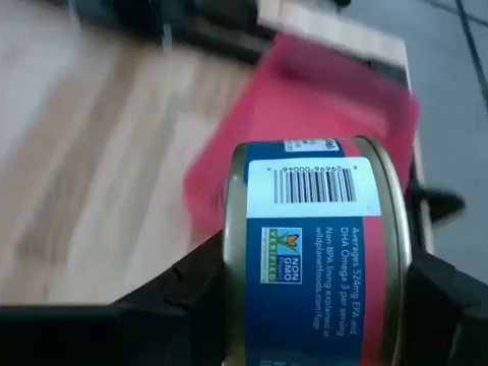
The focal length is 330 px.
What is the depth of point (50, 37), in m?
0.36
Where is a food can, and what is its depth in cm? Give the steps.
Pixel: (314, 253)
Edge pixels: (224, 251), (410, 251)
Size in pixels = 410 - 224 = 186 px
Real size ≈ 4.4 cm
Distance from the camera = focal length * real size / size in pixels = 330 * 4.4 / 186 = 7.8 cm
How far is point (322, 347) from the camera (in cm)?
7.9
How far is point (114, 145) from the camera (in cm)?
32.6
